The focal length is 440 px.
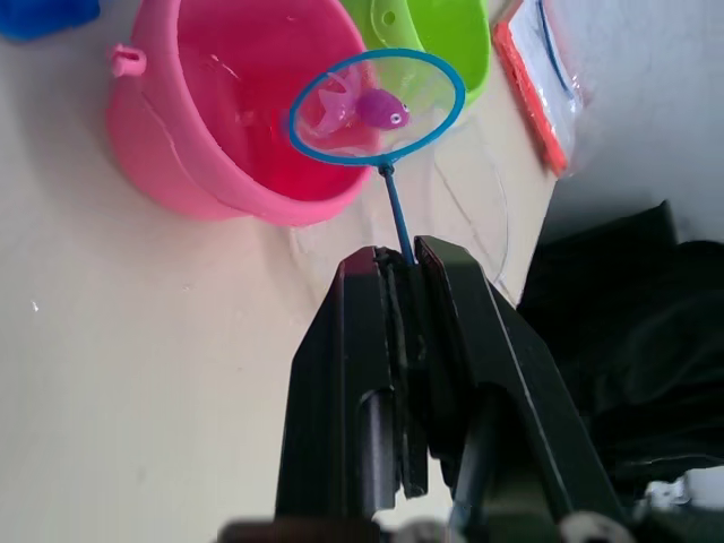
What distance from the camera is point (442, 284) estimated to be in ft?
0.229

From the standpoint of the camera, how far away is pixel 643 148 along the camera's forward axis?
838mm

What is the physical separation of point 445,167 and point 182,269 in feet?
0.903

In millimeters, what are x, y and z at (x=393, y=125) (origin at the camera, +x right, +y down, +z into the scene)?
(13, -61, 190)

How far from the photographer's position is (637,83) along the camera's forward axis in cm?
77.0

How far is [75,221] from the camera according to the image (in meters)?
0.214

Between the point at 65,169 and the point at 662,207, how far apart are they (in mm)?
994

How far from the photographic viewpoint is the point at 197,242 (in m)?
0.257

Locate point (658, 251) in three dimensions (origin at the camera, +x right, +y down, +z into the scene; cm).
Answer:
(58.9, -3.2, 87.1)

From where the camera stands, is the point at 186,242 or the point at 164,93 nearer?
the point at 164,93

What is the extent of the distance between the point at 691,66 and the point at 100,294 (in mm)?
926

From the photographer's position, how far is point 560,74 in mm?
707

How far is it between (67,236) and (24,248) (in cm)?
1.8

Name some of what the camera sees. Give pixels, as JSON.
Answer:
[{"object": "net", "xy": [376, 109]}]

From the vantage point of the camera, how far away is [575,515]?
5.9 centimetres

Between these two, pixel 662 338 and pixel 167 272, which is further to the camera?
pixel 662 338

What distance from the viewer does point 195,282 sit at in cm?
25.3
